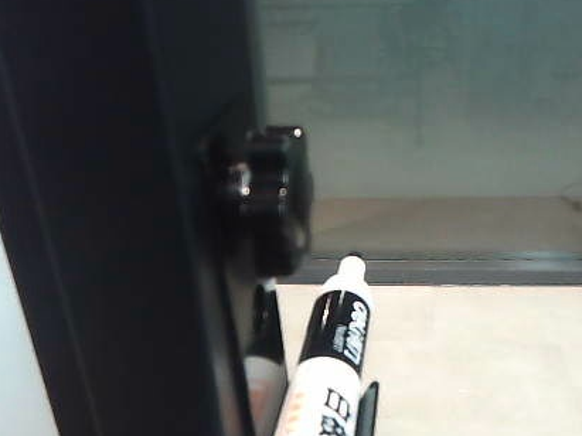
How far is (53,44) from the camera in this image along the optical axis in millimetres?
73

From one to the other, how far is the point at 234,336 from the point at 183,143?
0.028 meters

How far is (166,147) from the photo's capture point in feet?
0.239

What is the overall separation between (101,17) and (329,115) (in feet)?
4.931

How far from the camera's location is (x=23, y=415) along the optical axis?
120 mm

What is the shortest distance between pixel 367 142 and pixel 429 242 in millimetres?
322

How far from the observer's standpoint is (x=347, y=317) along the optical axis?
134mm

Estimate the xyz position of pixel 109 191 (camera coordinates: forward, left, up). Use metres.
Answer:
(0.078, 0.021, 0.003)

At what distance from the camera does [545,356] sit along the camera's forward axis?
1.538 m

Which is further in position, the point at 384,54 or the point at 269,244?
the point at 384,54

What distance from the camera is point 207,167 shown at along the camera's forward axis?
3.10 inches

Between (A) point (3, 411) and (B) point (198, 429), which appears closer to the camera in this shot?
(B) point (198, 429)

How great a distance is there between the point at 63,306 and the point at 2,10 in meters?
0.036

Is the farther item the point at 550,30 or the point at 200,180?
the point at 550,30

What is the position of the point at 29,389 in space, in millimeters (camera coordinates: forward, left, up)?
(116, 46, -30)

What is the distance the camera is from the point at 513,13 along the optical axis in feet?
4.715

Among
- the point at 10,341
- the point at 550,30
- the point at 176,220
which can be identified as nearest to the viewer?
the point at 176,220

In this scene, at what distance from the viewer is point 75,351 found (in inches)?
3.49

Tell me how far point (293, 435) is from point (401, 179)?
1528mm

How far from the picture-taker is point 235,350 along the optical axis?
0.088m

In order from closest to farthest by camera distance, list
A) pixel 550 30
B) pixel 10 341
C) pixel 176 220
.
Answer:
pixel 176 220, pixel 10 341, pixel 550 30

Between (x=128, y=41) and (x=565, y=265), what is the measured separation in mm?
1819

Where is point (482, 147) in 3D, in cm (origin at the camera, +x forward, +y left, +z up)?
(156.2, -46.8, 17.2)
